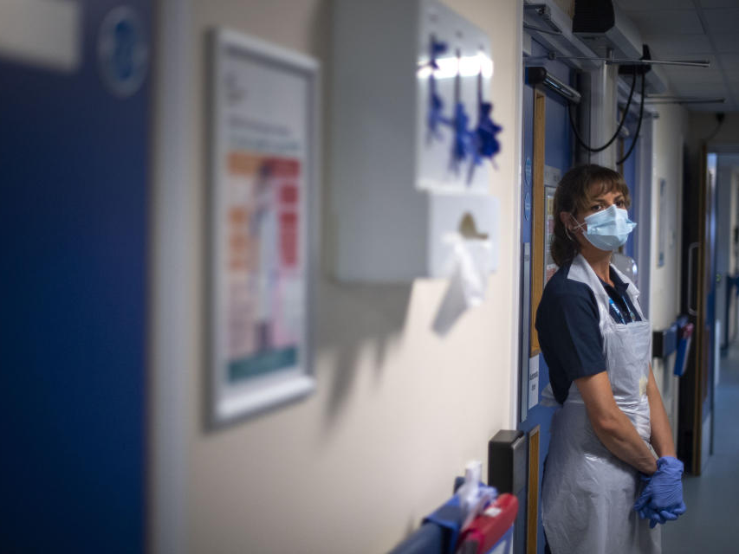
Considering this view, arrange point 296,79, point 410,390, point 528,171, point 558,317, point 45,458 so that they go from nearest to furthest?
1. point 45,458
2. point 296,79
3. point 410,390
4. point 558,317
5. point 528,171

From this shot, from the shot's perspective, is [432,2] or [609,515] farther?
[609,515]

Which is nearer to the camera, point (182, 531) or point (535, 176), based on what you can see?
point (182, 531)

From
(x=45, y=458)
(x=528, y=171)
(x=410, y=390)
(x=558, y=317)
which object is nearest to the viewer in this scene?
(x=45, y=458)

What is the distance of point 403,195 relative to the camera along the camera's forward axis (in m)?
1.00

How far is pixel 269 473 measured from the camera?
0.94 metres

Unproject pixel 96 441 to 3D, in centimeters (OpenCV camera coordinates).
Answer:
(-23, 14, 70)

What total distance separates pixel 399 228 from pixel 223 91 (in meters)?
0.29

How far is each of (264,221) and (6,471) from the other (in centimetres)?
34

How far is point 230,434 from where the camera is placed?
0.86m

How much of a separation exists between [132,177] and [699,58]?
3.80 meters

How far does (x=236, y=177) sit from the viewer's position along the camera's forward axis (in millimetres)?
816

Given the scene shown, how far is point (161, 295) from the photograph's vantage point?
29.2 inches

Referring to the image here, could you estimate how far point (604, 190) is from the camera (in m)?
2.03

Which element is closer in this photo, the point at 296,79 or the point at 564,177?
the point at 296,79

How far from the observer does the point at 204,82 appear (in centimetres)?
79

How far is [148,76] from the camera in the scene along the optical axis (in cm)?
72

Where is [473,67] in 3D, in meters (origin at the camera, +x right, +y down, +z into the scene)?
(0.15, -0.30, 1.18)

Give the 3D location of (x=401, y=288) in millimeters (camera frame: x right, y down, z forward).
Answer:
(49, 18, 1245)

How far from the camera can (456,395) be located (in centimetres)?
152

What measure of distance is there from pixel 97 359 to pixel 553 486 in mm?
1612

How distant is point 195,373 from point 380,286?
43 cm

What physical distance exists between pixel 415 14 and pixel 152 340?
1.72 ft
